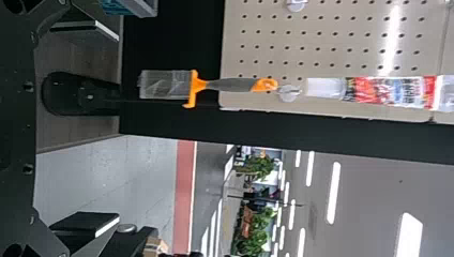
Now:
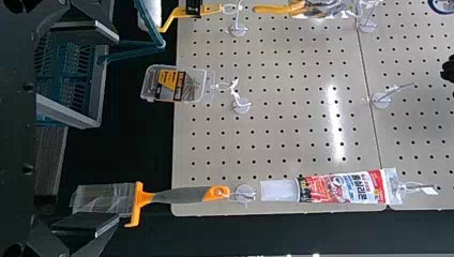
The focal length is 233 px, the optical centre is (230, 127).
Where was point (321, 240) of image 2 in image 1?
[353, 143]
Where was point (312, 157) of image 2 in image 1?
[362, 64]
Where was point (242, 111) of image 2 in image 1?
[296, 10]
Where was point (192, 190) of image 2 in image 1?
[242, 80]
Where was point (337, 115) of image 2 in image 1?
[403, 18]
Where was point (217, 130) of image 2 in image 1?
[268, 29]
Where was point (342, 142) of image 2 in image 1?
[399, 50]
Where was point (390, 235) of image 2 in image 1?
[423, 146]
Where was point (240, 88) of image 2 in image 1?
out of view
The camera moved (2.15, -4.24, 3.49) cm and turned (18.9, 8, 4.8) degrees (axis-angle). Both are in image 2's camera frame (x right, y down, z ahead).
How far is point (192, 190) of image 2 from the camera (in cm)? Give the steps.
Match in image 1: (242, 80)
Lens distortion: small
Without the rotation = (242, 80) rotated by (-18.9, -8, -4.8) degrees = (208, 158)
Disparity in y = 158 − 190 = -32 px
Pixels from centre = 158 − 127 = 31 px
Depth = (focal length × move down − pixels from centre × move ahead) / disparity = (233 × (-4.24) − 31 × 3.49) / (-32) = (-987.92 − 108.19) / (-32) = -1096.11 / (-32) = 34.3 cm
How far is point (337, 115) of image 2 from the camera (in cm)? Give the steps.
Match in image 1: (403, 18)
Lens distortion: small
Without the rotation = (403, 18) rotated by (-18.9, -8, -4.8) degrees = (339, 96)
Disparity in y = 96 − 115 = -19 px
Pixels from centre = 96 − 127 = -31 px
Depth = (focal length × move down − pixels from centre × move ahead) / disparity = (233 × (-4.24) − (-31) × 3.49) / (-19) = (-987.92 − (-108.19)) / (-19) = -879.73 / (-19) = 46.3 cm
